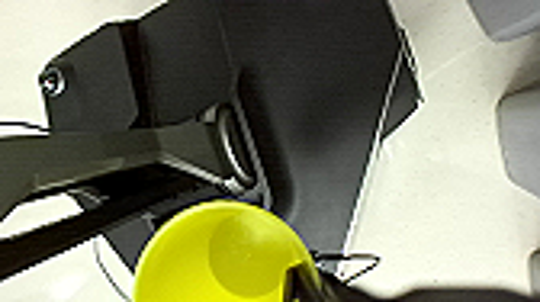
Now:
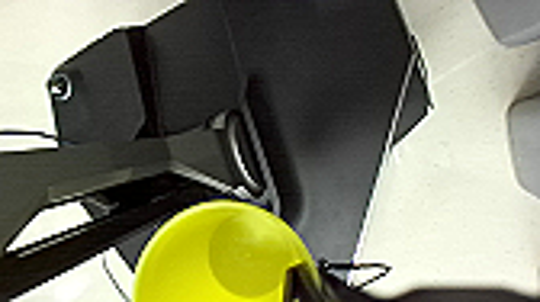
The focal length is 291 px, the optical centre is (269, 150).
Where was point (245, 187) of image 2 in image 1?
[236, 179]
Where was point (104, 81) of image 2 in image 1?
[96, 76]
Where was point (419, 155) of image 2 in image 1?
[411, 149]
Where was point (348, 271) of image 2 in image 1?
[339, 261]
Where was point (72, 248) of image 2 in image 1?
[62, 239]
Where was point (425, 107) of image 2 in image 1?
[416, 101]
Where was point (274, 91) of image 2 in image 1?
[265, 85]
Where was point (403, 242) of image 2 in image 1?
[395, 235]
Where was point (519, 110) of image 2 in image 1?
[509, 104]
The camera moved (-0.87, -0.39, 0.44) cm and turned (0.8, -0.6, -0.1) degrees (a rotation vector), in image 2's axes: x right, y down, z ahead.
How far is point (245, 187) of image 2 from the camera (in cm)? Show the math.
In image 1: (236, 179)
Lens distortion: small
With the camera's turn undone = (236, 179) rotated by (-0.8, 0.6, 0.1) degrees = (239, 183)
Shift in x = 239 - 245 = -6 px, too small to triangulate
Depth by eye ≈ 36.0 cm
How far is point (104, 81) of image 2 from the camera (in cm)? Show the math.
In image 1: (96, 76)
Lens distortion: small
With the camera's turn undone = (96, 76) rotated by (-0.8, 0.6, 0.1) degrees = (101, 80)
Shift in x = 101 - 104 = -3 px, too small to triangulate
Depth by eye ≈ 54.9 cm
